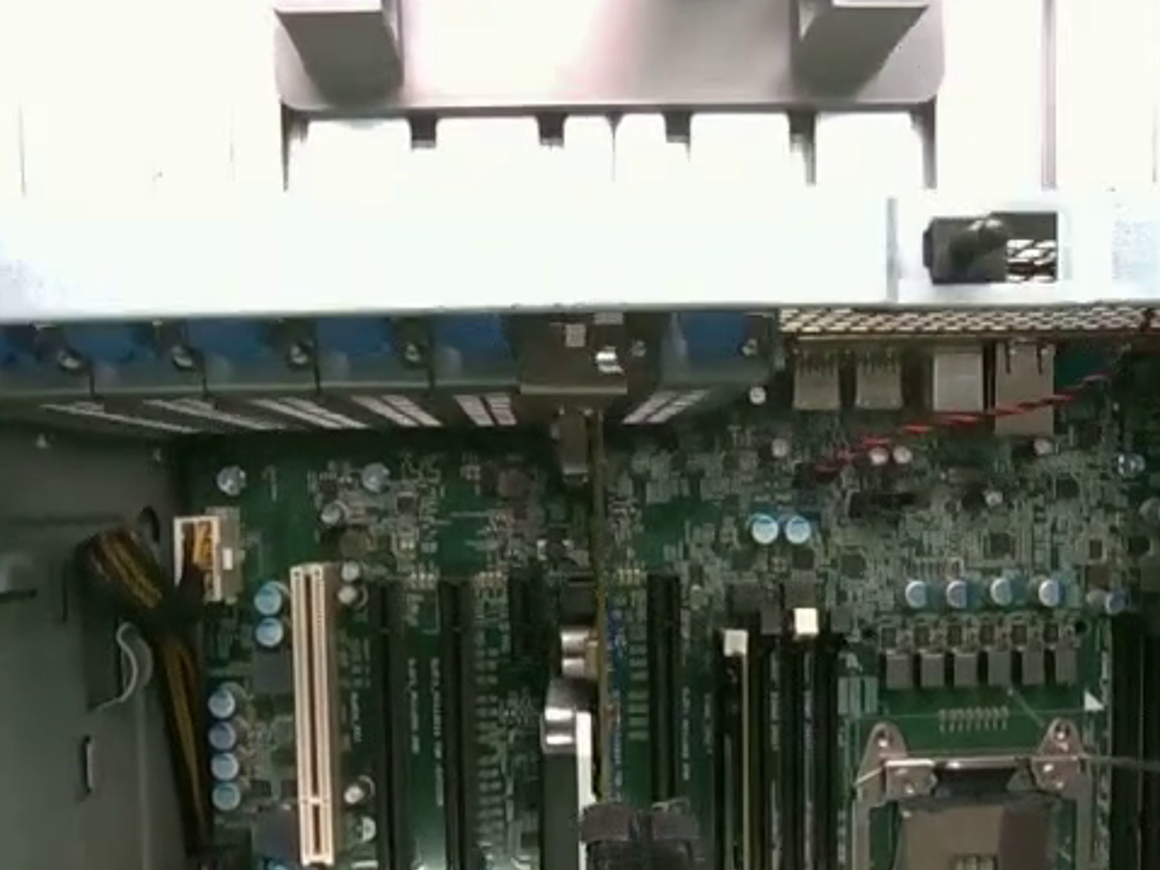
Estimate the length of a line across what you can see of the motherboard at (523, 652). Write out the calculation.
Physical size ≈ 27.4 cm
Opposite edges: (207, 647), (1110, 662)
Size in the image = √((1110 - 207)² + (662 - 647)²) = 903 px
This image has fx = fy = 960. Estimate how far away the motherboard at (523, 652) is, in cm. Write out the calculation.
Distance from the camera = focal length × physical size / size in the image = 960 × 27.4 / 903 = 29.1 cm
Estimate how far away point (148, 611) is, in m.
0.214
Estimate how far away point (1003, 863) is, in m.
0.292
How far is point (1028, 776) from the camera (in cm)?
29.1
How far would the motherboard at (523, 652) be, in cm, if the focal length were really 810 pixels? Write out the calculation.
Distance from the camera = focal length × physical size / size in the image = 810 × 27.4 / 903 = 24.6 cm
